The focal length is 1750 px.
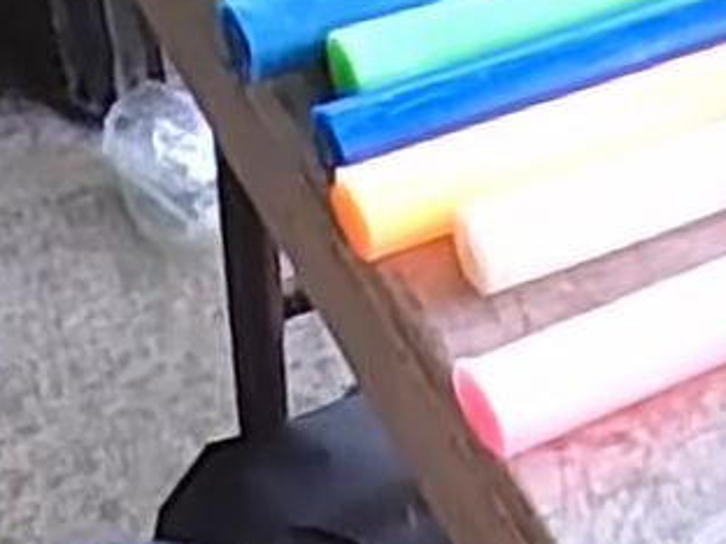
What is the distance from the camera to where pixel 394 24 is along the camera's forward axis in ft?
1.508

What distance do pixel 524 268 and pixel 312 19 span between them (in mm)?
92

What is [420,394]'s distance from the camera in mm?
422

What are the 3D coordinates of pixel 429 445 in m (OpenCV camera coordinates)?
(0.016, 0.042, 0.421)

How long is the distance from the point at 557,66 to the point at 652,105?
0.089 ft

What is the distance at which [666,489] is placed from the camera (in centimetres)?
38.7

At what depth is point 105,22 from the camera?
1.441 meters

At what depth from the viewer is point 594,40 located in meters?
0.460

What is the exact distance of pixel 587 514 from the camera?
1.261 ft

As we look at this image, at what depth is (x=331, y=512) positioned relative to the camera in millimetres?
859

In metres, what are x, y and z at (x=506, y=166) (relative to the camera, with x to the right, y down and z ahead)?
(0.035, -0.026, 0.428)

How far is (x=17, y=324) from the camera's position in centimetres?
135.4

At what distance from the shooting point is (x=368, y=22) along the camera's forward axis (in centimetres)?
45.8

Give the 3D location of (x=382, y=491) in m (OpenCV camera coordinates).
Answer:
(0.010, 0.110, 0.882)
